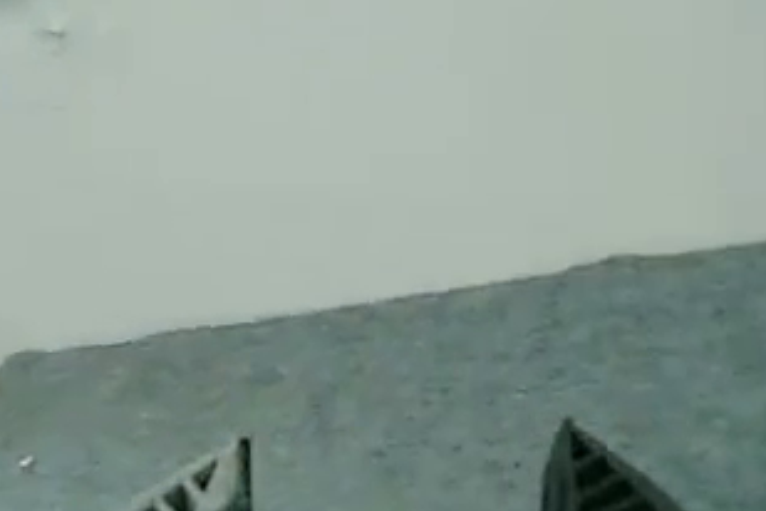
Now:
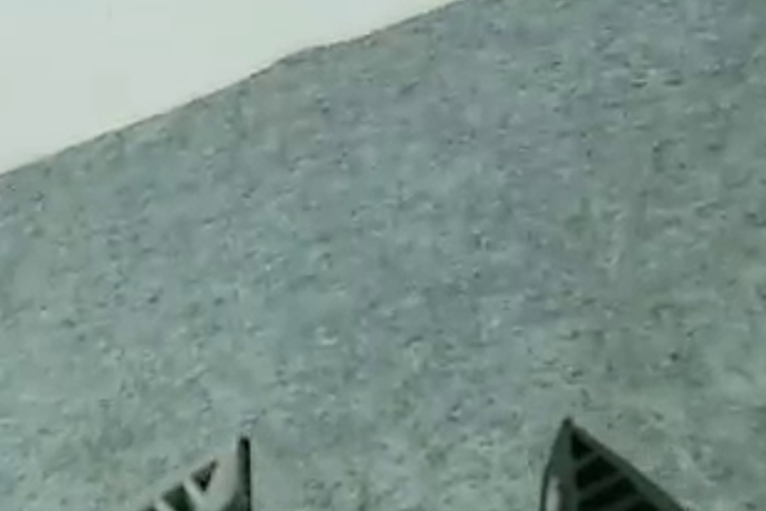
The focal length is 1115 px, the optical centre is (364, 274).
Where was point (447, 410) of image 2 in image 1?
out of view
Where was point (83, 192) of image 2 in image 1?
[403, 341]
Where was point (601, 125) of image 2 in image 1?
out of view
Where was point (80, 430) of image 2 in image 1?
out of view
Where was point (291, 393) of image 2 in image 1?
out of view
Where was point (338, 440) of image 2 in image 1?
out of view
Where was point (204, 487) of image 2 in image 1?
on the gripper
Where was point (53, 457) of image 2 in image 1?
out of view
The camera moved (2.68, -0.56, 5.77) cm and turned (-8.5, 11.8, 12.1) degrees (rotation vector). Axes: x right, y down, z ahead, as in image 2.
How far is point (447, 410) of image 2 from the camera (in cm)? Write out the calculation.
Match in image 1: out of view, so can't triangulate
Estimated depth: about 32.2 cm
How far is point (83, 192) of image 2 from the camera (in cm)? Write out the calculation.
Match in image 1: (403, 341)
Lens distortion: small
Without the rotation = (403, 341) rotated by (8.5, -11.8, -12.1) degrees = (168, 190)
Shift in x = 168 - 83 = 85 px
Pixels from centre = 168 - 364 = -196 px
Depth = (focal length * move right - pixels from centre * move ahead) / shift = (1115 * 2.68 - (-196) * 5.77) / 85 = (2988.2 - (-1130.92)) / 85 = 4119.12 / 85 = 48.5 cm
